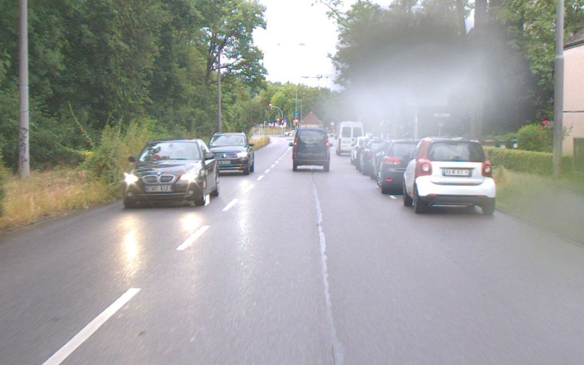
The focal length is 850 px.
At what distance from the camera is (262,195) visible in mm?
21147

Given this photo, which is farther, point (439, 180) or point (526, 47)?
point (526, 47)

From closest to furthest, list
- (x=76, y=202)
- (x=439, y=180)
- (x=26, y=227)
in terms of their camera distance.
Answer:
(x=26, y=227), (x=439, y=180), (x=76, y=202)

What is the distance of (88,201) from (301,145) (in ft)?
56.8

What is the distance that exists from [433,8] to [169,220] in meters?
39.6

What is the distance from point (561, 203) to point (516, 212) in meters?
2.03

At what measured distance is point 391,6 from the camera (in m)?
52.0

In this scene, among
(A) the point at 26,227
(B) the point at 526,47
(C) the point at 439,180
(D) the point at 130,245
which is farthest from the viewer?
(B) the point at 526,47

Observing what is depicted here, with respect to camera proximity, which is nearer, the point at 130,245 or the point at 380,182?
the point at 130,245

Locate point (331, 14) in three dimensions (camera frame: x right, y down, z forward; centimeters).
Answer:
(271, -1110, 5850)

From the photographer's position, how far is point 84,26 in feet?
127

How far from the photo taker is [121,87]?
146 feet

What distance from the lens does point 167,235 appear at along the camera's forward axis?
43.6 ft

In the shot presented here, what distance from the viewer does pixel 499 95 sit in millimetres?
59156

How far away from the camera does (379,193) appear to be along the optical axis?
22.4 meters

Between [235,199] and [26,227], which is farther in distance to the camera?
[235,199]

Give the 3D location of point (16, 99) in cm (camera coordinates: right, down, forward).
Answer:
(-996, -287, 3101)

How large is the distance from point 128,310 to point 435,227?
7714mm

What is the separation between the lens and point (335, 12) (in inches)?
2342

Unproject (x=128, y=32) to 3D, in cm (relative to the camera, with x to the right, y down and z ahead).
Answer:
(-927, -809, 4819)

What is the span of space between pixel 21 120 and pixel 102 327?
970 inches

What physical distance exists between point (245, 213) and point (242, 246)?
478 cm

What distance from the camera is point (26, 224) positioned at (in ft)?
50.1
